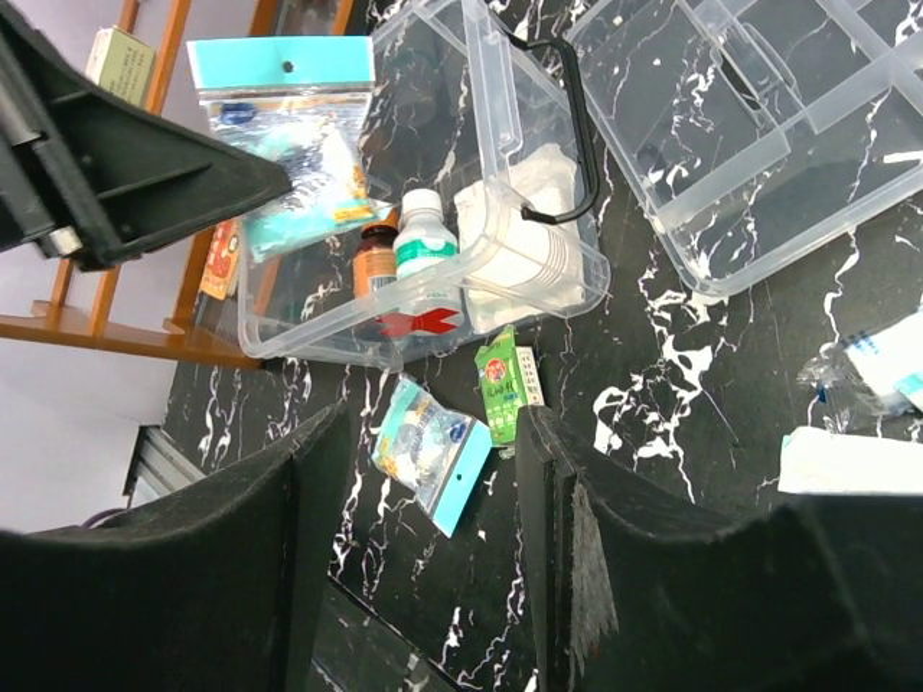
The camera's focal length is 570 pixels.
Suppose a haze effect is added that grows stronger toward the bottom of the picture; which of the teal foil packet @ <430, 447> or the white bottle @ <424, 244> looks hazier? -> The teal foil packet.
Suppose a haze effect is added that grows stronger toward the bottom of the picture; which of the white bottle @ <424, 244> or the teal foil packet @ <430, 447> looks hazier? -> The teal foil packet.
